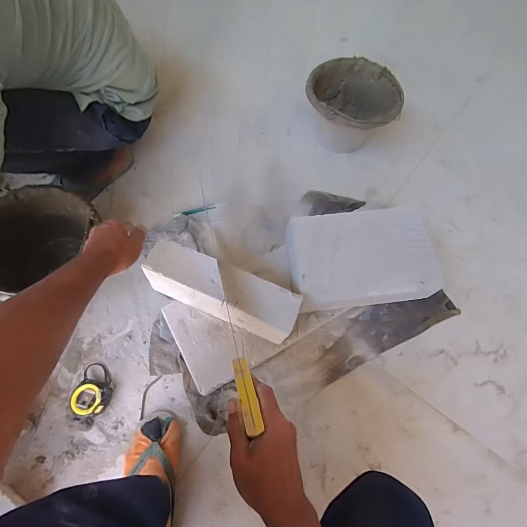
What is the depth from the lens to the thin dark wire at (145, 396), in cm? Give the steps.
Edges: (158, 375), (139, 419)
True size across the line of sight ≈ 10.4 cm
Size in the image = √((158 - 139)² + (419 - 375)²) = 48 px
Focal length ≈ 320 px
Distance from the camera = focal length × true size / size in the image = 320 × 10.4 / 48 = 69.3 cm
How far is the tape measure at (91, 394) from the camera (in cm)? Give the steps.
Edges: (105, 365), (76, 418)
True size across the line of sight ≈ 12.7 cm
Size in the image = √((105 - 76)² + (418 - 365)²) = 60 px
Distance from the camera = focal length × true size / size in the image = 320 × 12.7 / 60 = 67.7 cm
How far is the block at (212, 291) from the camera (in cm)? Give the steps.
Edges: (146, 257), (295, 322)
True size across the line of sight ≈ 30.8 cm
Size in the image = √((295 - 146)² + (322 - 257)²) = 163 px
Distance from the camera = focal length × true size / size in the image = 320 × 30.8 / 163 = 60.5 cm
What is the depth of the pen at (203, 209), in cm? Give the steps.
Edges: (173, 217), (227, 203)
True size across the line of sight ≈ 14.8 cm
Size in the image = √((227 - 173)² + (217 - 203)²) = 56 px
Distance from the camera = focal length × true size / size in the image = 320 × 14.8 / 56 = 84.6 cm
